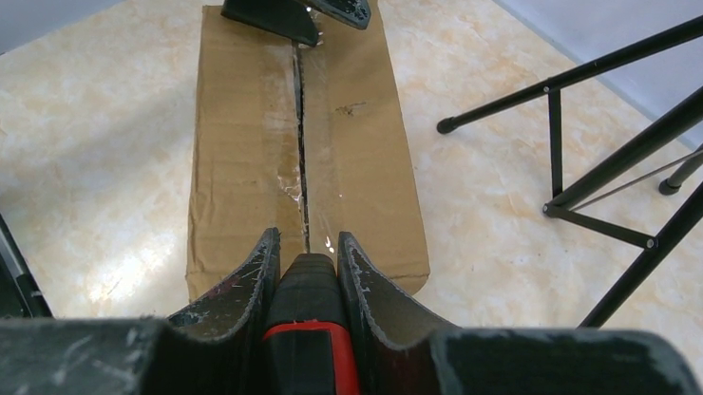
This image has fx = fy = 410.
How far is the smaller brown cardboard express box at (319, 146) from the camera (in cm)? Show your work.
Real size ≈ 14.8 cm
Opposite edges: (194, 150), (407, 144)
Size in pixels = √((407 − 194)² + (150 − 144)²) = 213 px
Distance = focal length × real size ÷ size in pixels = 410 × 14.8 ÷ 213 = 28.5 cm
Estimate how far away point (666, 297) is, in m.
0.435
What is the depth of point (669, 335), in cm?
41.7
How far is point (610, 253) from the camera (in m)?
0.454
